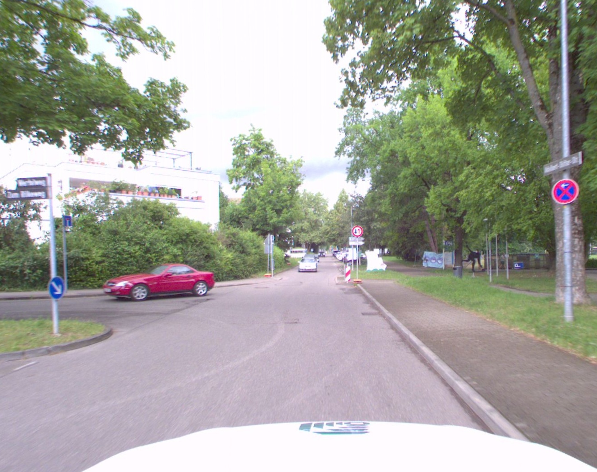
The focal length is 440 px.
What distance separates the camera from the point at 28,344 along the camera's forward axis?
7.34 meters

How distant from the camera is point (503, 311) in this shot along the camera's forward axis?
9.12m

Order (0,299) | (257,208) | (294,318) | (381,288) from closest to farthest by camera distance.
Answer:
1. (294,318)
2. (0,299)
3. (381,288)
4. (257,208)

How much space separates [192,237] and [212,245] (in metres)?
1.58

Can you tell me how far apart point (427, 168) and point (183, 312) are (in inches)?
976

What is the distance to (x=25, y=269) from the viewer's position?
59.5 feet

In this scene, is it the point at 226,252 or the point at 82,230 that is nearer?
the point at 82,230

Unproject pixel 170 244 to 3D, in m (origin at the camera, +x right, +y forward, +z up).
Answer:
(-6.29, 22.13, -0.48)

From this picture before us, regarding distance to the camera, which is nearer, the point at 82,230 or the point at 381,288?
the point at 381,288

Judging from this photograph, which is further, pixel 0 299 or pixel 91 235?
pixel 91 235

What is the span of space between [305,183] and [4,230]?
36.4m

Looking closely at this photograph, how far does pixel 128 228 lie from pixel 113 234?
4.50 ft

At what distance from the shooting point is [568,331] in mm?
6323

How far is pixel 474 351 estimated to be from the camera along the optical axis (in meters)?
6.02

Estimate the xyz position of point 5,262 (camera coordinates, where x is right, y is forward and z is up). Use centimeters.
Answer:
(-1158, 1813, -109)

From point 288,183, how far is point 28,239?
30271 millimetres

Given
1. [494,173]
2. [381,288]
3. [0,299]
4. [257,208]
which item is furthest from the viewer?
[257,208]

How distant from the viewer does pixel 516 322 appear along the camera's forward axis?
774 centimetres

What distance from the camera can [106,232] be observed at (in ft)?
65.4

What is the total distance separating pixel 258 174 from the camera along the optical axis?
4899 centimetres

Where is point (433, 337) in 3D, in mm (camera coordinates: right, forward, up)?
(2371, 7379, -1741)

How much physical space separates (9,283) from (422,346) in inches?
688

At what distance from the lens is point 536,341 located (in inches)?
254
